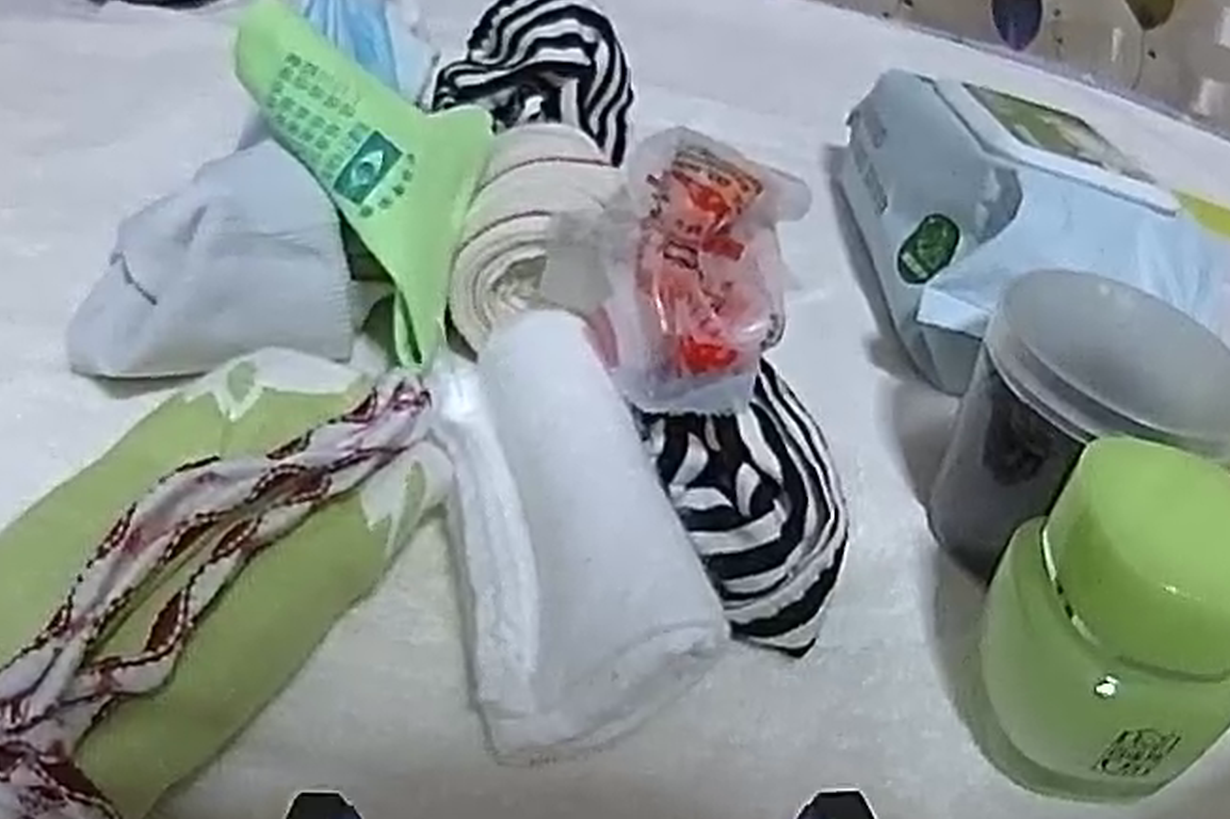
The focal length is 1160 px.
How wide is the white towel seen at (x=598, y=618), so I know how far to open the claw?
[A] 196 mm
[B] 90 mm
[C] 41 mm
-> C
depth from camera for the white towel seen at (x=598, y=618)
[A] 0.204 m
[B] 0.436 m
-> A
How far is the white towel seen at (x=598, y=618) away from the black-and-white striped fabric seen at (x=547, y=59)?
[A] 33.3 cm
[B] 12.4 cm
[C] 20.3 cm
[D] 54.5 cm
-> C
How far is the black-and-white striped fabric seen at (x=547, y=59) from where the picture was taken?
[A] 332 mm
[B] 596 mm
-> A
